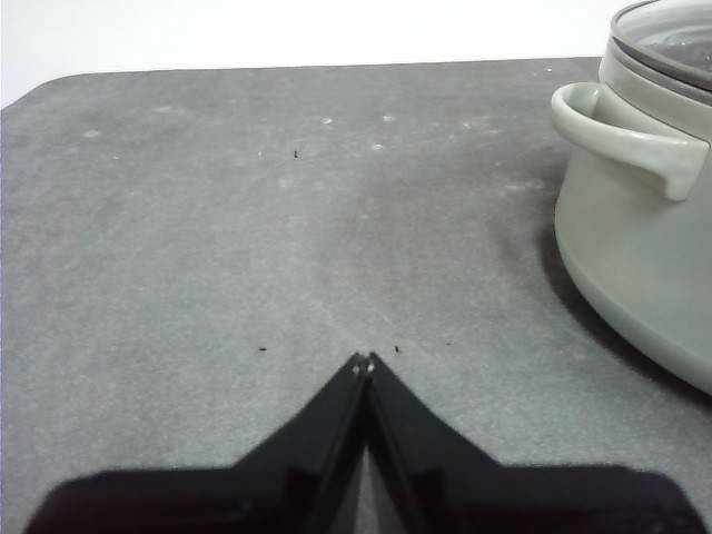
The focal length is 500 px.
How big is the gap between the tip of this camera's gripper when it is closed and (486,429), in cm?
12.1

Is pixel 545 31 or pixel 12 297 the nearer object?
pixel 12 297

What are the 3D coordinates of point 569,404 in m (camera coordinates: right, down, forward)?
(0.097, 0.065, 0.240)

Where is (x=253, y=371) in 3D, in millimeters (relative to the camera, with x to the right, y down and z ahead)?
(-57, 53, 259)

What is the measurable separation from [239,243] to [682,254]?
261mm

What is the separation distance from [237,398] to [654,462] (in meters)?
0.188

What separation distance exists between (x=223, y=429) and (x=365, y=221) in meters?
0.189

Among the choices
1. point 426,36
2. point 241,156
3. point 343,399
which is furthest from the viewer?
point 426,36

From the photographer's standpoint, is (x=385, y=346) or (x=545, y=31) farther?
(x=545, y=31)

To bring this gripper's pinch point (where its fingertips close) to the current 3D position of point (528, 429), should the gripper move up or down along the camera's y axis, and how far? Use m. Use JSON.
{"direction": "down", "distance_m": 0.047}

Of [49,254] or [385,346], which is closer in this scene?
[385,346]

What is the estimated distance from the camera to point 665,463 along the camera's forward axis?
21.5cm

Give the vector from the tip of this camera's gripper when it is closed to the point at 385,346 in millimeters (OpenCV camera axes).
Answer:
(11, 16, 138)

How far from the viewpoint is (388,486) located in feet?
0.300

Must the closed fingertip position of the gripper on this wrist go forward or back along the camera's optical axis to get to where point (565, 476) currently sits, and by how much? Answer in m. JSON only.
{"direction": "back", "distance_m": 0.077}

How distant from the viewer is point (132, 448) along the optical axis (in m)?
0.224

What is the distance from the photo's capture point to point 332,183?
1.382ft

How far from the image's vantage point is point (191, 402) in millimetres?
244

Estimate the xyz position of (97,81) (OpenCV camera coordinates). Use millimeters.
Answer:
(-347, -242, 659)

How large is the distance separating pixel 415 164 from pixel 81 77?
50.5cm

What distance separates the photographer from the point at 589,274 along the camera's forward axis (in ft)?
0.844

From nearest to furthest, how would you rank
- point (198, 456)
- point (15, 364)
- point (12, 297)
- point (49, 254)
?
1. point (198, 456)
2. point (15, 364)
3. point (12, 297)
4. point (49, 254)

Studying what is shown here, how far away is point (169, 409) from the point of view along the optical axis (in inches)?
9.46

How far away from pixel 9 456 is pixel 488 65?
0.658 meters

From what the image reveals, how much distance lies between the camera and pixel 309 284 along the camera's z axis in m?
0.315

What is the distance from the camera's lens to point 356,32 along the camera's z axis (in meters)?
0.678

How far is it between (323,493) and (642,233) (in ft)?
0.645
